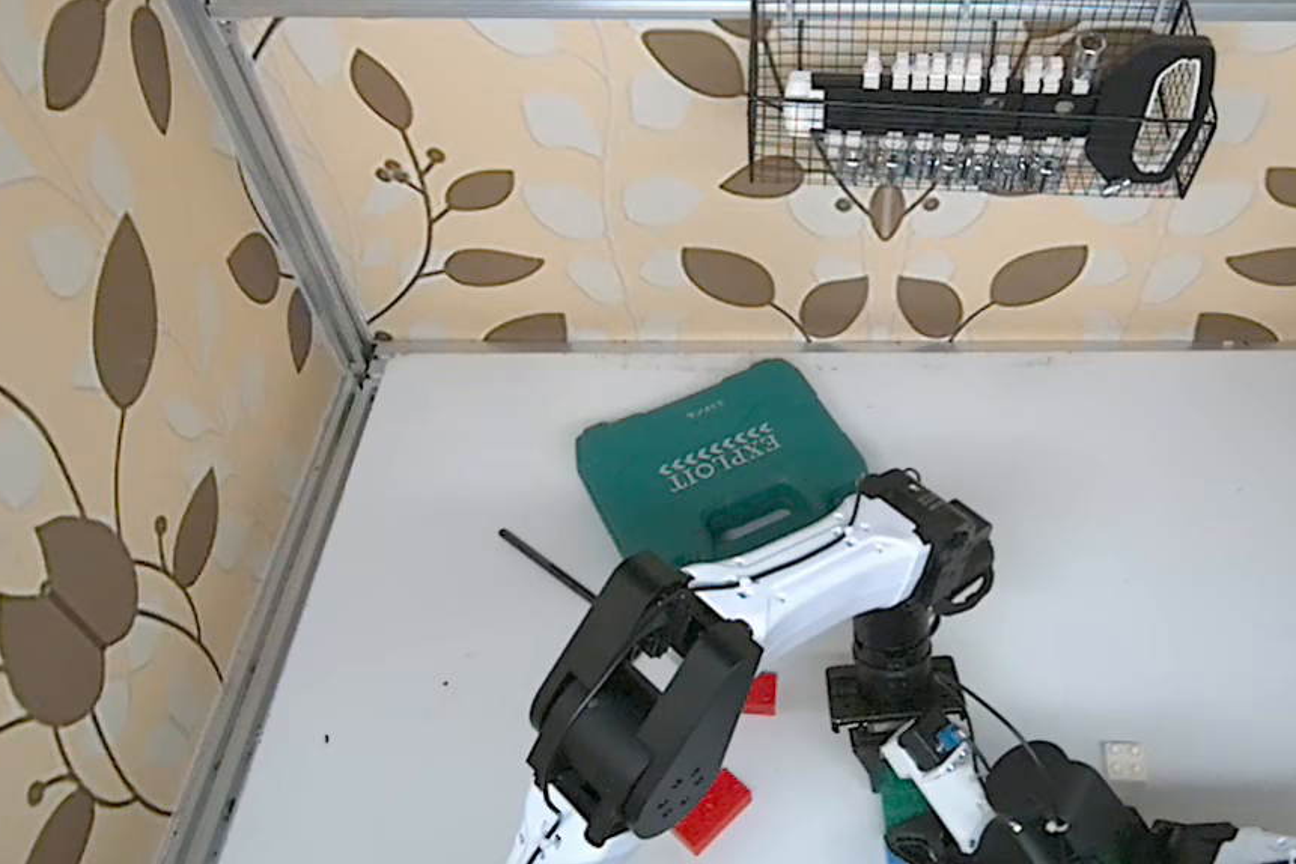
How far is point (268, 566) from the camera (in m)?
1.11
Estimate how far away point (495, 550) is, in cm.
106.6
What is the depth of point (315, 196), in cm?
112.0
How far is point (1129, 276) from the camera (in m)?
1.19
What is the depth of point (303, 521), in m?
1.15
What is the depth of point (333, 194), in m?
1.12
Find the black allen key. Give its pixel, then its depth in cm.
(530, 553), 106.0 cm
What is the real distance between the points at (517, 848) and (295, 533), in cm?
65.4
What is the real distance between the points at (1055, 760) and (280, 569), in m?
0.81
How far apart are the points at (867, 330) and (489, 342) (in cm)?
43.1
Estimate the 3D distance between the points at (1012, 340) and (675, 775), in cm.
80.4
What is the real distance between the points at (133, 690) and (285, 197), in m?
0.49
